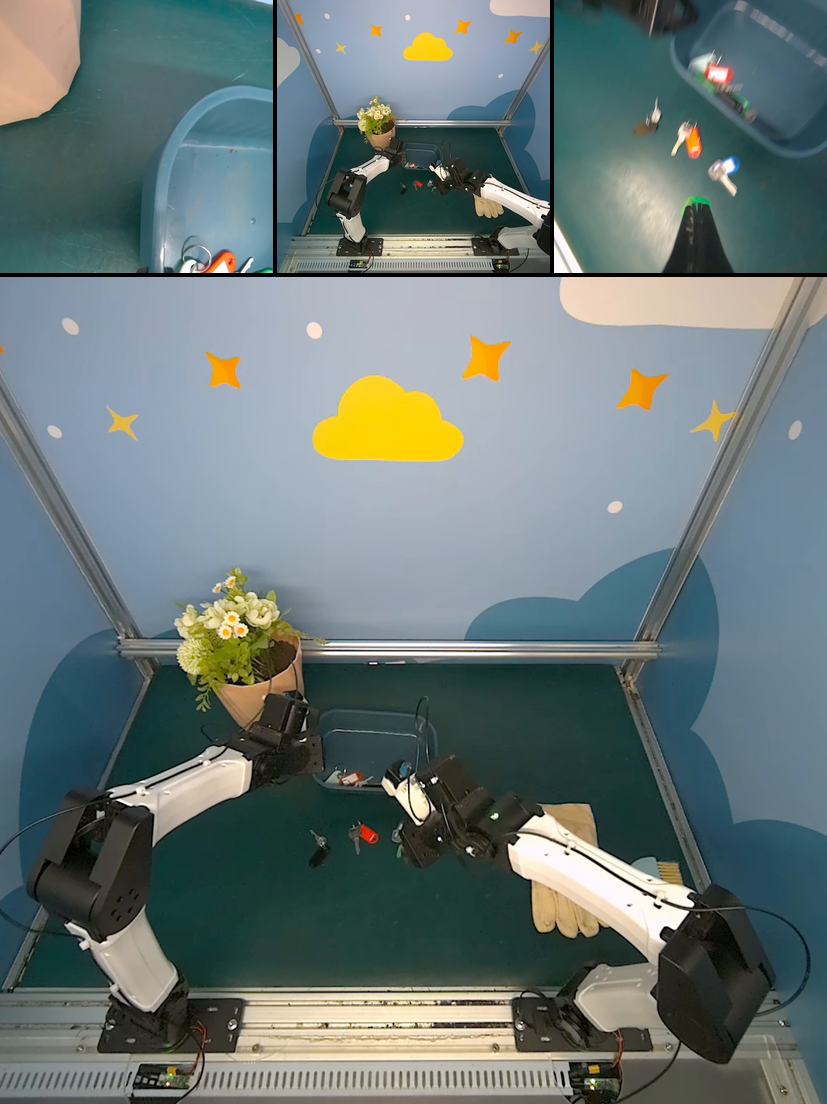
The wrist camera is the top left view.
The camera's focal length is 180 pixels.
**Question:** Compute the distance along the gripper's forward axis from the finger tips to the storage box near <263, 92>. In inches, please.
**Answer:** 2.2 inches in the pointing direction.

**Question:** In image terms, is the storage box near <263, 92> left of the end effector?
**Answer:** no

